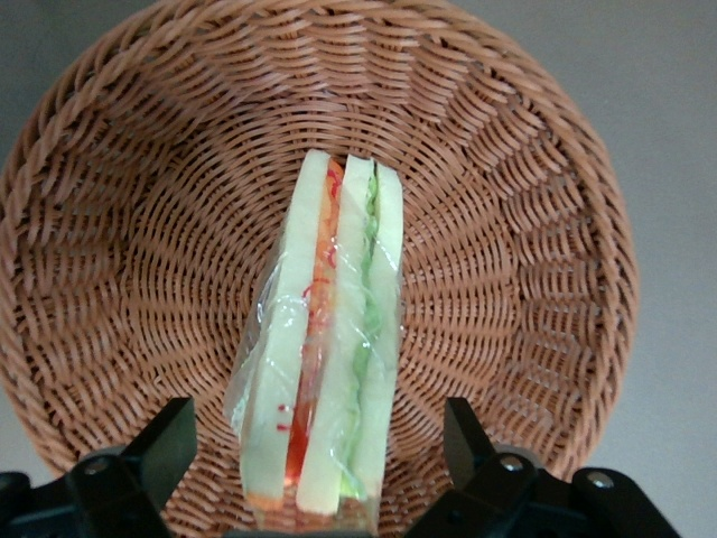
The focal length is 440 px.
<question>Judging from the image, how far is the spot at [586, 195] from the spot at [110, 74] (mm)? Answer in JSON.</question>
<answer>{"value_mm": 207}</answer>
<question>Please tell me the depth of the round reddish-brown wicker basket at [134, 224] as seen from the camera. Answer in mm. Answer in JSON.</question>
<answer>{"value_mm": 229}</answer>
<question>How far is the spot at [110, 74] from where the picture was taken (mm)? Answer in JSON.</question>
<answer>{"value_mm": 174}</answer>
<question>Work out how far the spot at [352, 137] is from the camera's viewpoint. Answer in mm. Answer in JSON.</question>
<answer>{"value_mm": 222}</answer>
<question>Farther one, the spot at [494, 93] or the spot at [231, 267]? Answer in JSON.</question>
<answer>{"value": "spot at [231, 267]"}</answer>
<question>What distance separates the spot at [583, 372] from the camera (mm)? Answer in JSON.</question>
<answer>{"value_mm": 207}</answer>
